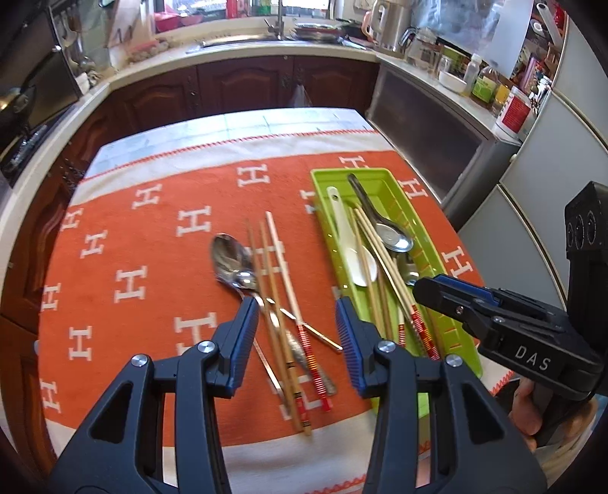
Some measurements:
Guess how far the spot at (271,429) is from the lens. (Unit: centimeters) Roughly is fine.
16 cm.
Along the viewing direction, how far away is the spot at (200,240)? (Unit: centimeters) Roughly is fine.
27 cm.
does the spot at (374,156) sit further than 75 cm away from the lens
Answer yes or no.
No.
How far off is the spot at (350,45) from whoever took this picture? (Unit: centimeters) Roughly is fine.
79 cm.
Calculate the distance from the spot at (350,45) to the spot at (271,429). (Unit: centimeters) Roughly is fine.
127 cm.
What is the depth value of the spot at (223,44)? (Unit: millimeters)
732 mm.
